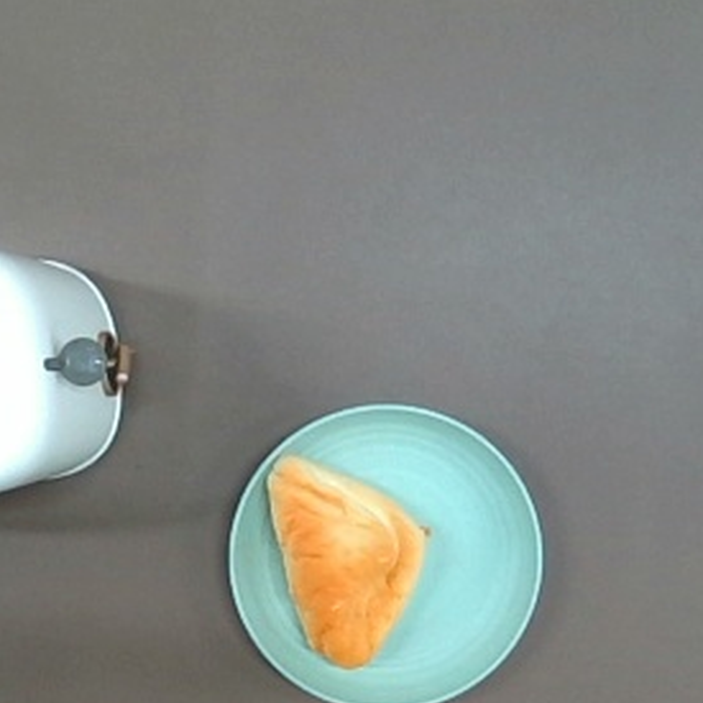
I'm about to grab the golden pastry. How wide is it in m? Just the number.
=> 0.094
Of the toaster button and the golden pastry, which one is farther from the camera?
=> golden pastry
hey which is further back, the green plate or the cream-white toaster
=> green plate
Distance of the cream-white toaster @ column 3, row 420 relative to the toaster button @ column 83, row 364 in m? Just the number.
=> 0.048
